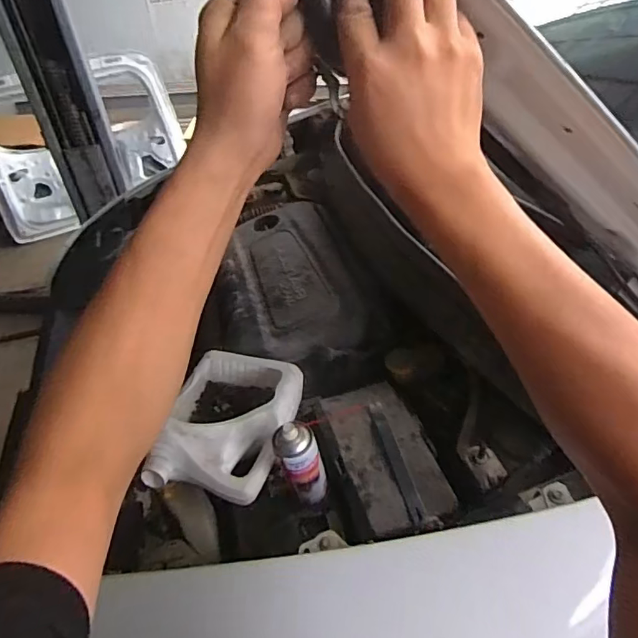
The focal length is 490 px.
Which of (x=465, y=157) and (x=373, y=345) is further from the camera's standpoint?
(x=373, y=345)

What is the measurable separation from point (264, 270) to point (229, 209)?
943mm

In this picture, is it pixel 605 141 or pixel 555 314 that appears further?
pixel 605 141

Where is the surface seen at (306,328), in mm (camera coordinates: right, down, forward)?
(-27, 20, 1044)

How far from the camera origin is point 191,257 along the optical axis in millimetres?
308

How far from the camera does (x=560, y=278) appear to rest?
274mm

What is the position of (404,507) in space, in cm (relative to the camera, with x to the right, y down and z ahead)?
(12.8, 28.3, 74.0)

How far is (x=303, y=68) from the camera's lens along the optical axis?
312mm

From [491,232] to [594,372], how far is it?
94 millimetres

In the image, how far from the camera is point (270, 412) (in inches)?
33.19

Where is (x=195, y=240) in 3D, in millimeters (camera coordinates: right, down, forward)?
(-77, -49, 305)

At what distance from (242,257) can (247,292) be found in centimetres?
15.7

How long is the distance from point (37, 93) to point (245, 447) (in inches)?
81.44

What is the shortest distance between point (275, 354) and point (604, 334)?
0.811 metres

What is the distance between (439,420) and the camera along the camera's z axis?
90.7 cm

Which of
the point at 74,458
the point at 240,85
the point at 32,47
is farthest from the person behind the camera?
the point at 32,47

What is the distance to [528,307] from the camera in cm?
27.7

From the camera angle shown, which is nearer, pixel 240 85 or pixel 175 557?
pixel 240 85

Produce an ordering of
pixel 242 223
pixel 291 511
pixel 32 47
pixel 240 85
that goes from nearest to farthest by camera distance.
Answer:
pixel 240 85 → pixel 291 511 → pixel 242 223 → pixel 32 47

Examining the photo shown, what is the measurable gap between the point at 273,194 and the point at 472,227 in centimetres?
133.8

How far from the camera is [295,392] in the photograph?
3.040 feet

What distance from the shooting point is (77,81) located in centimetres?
211.6

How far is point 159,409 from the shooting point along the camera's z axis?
337mm
